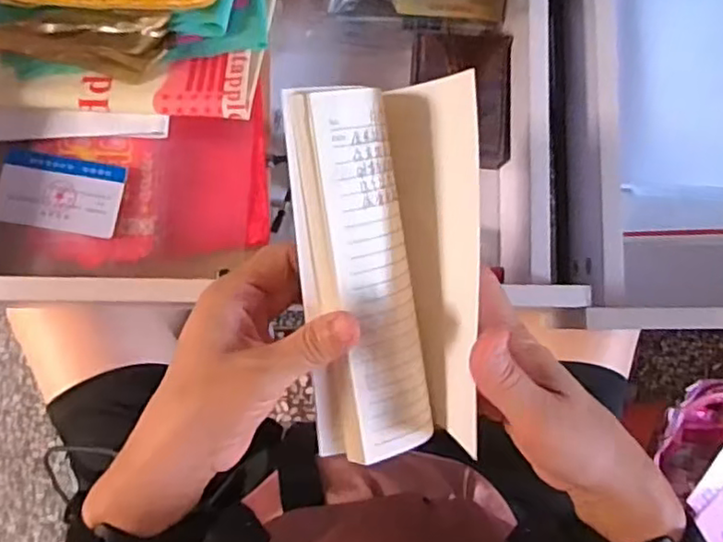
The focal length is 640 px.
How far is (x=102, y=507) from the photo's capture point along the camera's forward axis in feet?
1.072

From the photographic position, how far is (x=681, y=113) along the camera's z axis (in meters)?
0.510

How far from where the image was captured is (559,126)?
56.7cm

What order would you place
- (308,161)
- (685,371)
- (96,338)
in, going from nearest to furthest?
(308,161) < (96,338) < (685,371)

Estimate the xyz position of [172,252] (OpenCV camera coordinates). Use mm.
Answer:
(-140, -14, 485)

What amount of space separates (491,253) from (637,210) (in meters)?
0.123

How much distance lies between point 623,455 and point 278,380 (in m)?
0.187

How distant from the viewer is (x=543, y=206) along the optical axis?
1.528 feet

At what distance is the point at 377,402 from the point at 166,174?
0.254 meters

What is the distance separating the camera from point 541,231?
1.527 feet

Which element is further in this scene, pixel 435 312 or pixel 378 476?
pixel 378 476

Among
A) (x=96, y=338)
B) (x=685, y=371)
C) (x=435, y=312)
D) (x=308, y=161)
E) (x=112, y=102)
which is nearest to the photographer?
(x=308, y=161)

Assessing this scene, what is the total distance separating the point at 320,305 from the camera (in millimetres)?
333

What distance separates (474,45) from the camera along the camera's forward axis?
51.3 cm

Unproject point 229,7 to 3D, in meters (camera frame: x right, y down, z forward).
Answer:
(-0.098, -0.197, 0.483)

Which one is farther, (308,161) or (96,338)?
(96,338)

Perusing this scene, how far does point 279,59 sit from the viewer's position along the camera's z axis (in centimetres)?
55.4

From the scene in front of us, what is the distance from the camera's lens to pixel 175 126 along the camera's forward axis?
48.6 centimetres

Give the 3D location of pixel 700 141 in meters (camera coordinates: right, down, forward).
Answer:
(0.278, -0.106, 0.511)

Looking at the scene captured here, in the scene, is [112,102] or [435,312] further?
[112,102]

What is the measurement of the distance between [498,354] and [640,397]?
0.967m

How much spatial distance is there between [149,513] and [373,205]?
192mm

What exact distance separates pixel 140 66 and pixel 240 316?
232mm
